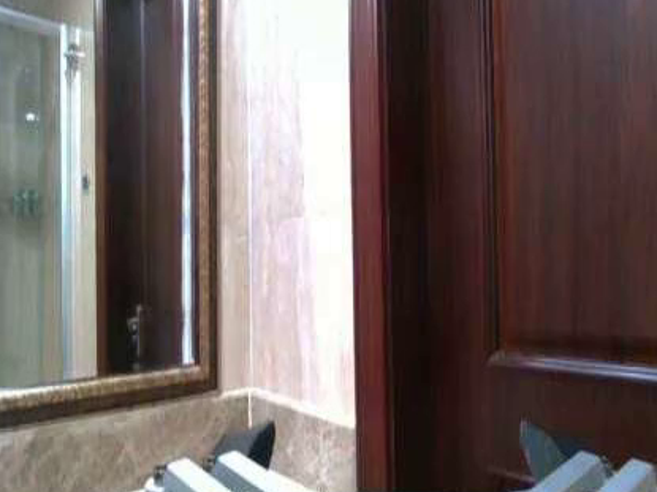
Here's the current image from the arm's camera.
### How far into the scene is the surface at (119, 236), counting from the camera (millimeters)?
1684

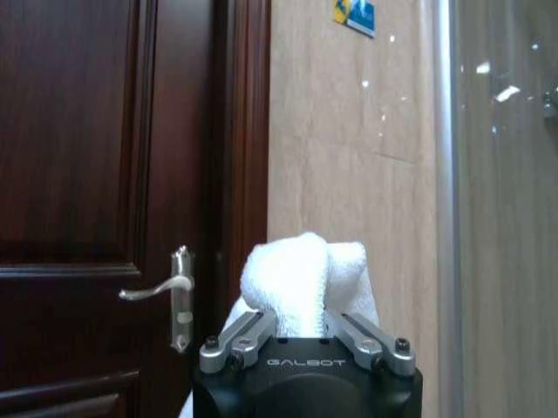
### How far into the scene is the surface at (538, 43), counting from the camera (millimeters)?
1089

